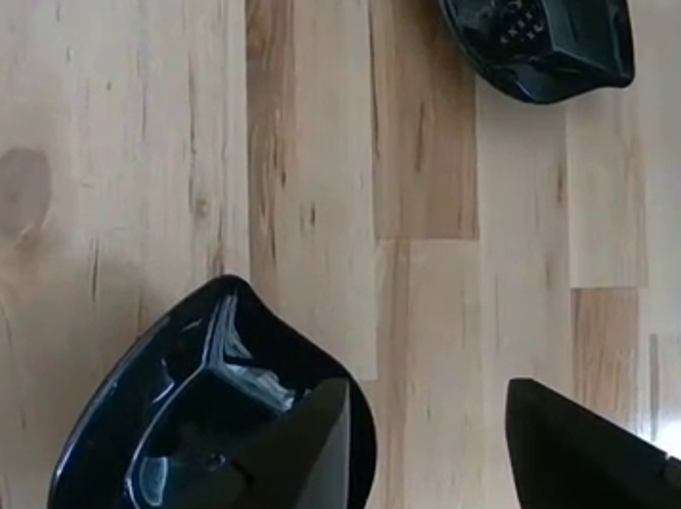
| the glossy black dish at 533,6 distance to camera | 0.221 meters |
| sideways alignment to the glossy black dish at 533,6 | right by 0.044 meters |
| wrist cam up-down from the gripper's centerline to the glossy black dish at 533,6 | up by 0.075 meters |
